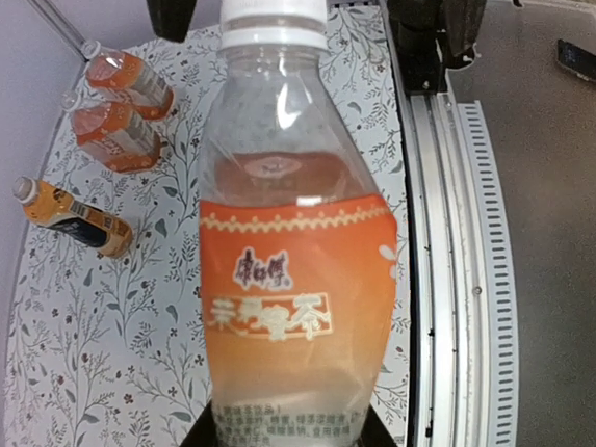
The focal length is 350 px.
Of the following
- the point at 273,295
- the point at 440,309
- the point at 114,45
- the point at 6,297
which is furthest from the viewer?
the point at 114,45

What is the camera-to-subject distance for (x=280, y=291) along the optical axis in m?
0.057

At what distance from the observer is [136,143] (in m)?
0.489

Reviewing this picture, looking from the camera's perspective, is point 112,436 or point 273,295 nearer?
point 273,295

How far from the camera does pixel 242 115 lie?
0.075 m

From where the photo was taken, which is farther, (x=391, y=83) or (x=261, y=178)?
(x=391, y=83)

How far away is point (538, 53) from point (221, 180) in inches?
26.99

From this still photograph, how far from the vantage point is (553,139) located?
43.6 centimetres

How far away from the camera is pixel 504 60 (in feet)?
1.627

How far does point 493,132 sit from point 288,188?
0.507 meters

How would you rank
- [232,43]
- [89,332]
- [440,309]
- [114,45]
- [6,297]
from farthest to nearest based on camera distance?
[114,45]
[6,297]
[89,332]
[440,309]
[232,43]

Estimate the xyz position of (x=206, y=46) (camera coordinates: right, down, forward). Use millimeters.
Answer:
(-181, -355, 634)

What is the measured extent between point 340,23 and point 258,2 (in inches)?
24.01

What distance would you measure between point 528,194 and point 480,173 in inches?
3.08

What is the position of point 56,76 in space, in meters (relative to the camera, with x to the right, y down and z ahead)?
(-0.582, -0.357, 0.670)

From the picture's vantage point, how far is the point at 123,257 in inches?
19.99

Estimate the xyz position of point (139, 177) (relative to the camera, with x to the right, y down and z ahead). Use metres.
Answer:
(-0.265, -0.078, 0.552)

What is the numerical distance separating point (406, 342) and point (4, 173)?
2.541 feet

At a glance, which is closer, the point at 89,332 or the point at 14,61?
the point at 89,332

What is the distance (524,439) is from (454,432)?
9.8 cm

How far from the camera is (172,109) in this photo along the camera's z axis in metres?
0.590

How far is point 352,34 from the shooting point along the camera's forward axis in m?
0.571

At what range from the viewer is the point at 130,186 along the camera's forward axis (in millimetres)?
551
